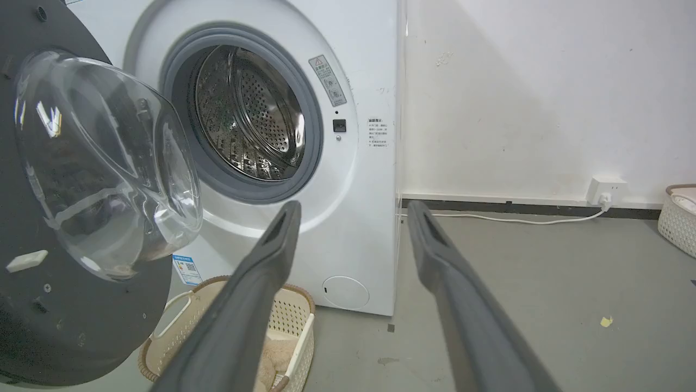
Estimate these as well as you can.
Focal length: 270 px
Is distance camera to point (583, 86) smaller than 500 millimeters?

No

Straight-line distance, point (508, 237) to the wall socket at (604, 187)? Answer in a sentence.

The distance separating point (508, 237) and the wall socket at (604, 187) is roughly 356 millimeters.

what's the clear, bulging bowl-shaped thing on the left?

the washing machine door's glass

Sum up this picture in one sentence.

A gripper's two grey fingers point toward a white front-loading washing machine with its door open and a laundry basket on the floor in front.

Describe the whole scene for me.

A white front-loading washer stands against a white wall with its round door swung open to the left, showing a metal drum. A beige basket with some fabric in it sits on the grey floor below the door, and part of another basket shows at the right edge. A white cable runs along the wall to a socket, and two grey gripper fingers reach in from the bottom.

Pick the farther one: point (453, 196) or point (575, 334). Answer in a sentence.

Given point (453, 196) and point (575, 334), the farther one from the lens is point (453, 196).

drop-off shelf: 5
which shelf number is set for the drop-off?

5

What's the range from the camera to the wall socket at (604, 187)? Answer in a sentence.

The camera is separated from the wall socket at (604, 187) by 862 millimeters.

